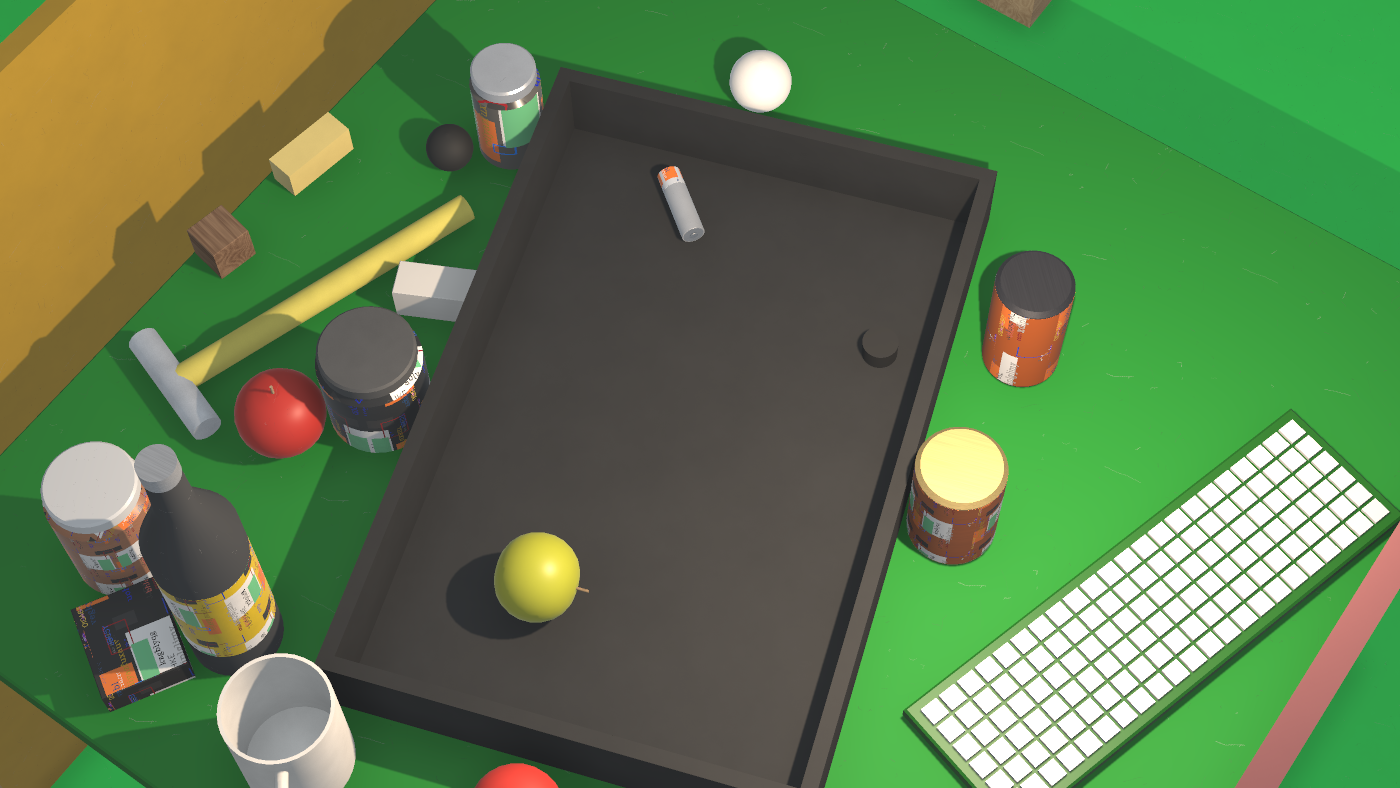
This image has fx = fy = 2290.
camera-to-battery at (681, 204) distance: 7ft
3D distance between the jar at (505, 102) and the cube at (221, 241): 1ft
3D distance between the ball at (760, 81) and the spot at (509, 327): 1ft
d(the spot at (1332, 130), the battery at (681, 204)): 4ft
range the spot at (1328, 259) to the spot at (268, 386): 3ft
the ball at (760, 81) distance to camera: 7ft
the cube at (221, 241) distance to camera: 7ft
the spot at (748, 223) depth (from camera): 7ft
